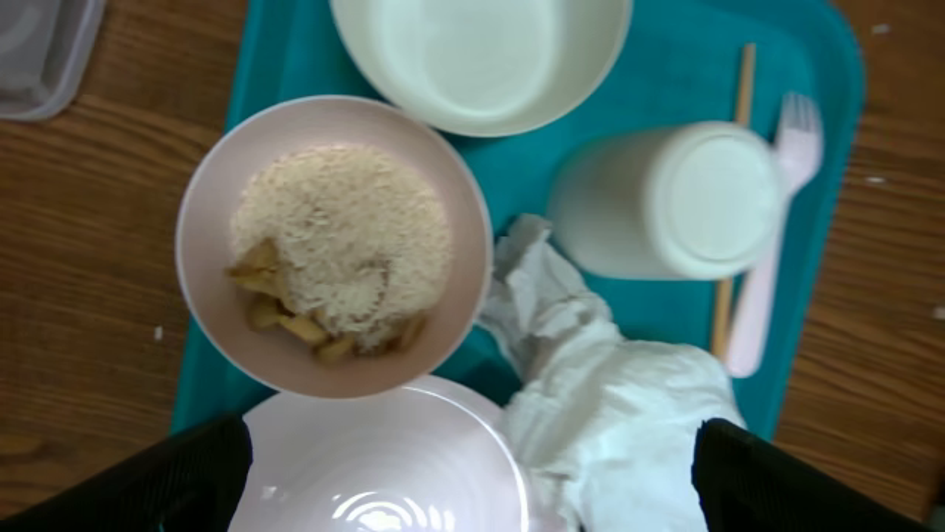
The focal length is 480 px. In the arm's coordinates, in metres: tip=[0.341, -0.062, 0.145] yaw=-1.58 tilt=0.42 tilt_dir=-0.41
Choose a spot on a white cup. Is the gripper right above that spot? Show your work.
White cup: pixel (668, 206)
Where the gripper would land: (425, 323)
Gap right in the image ≈ 0.079 m
Gap up in the image ≈ 0.051 m
Image right, in the arm's axes = (cos(yaw), sin(yaw)) = (cos(-1.58), sin(-1.58)) = (-0.009, -1.000)
Image up, in the arm's axes = (-sin(yaw), cos(yaw)) = (1.000, -0.009)
Move = gap right · image right + gap up · image up = 0.079 · (-0.009, -1.000) + 0.051 · (1.000, -0.009) = (0.050, -0.079) m
Target = tip + move = (0.341, -0.062) + (0.050, -0.079) = (0.391, -0.141) m
Distance to move = √(0.050² + (-0.079)²) = 0.093 m
Lined up (within 0.02 m)? 0.093 ≥ 0.02, so no
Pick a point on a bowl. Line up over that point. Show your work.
Bowl: pixel (316, 120)
Where the gripper would land: (425, 323)
Gap right in the image ≈ -0.045 m
Gap up in the image ≈ 0.085 m
Image right, in the arm's axes = (cos(yaw), sin(yaw)) = (cos(-1.58), sin(-1.58)) = (-0.009, -1.000)
Image up, in the arm's axes = (-sin(yaw), cos(yaw)) = (1.000, -0.009)
Move = gap right · image right + gap up · image up = -0.045 · (-0.009, -1.000) + 0.085 · (1.000, -0.009) = (0.085, 0.044) m
Target = tip + move = (0.341, -0.062) + (0.085, 0.044) = (0.426, -0.018) m
Distance to move = √(0.085² + 0.044²) = 0.096 m
Lined up before moving (within 0.02 m)? 0.096 ≥ 0.02, so no
